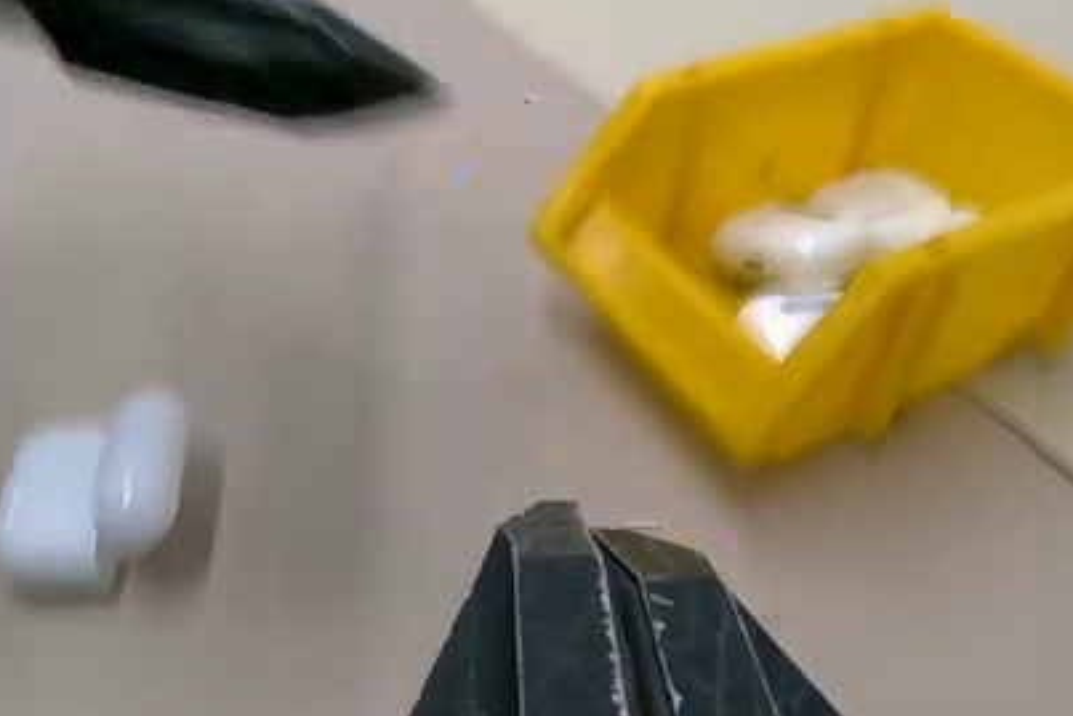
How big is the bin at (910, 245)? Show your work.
Physical span ≈ 13.1 cm
Edges: (737, 50), (1007, 354)
Span in the image = √((1007 − 737)² + (354 − 50)²) = 407 px
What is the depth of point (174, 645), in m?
0.275
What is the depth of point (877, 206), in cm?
35.0
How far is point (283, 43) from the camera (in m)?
0.186
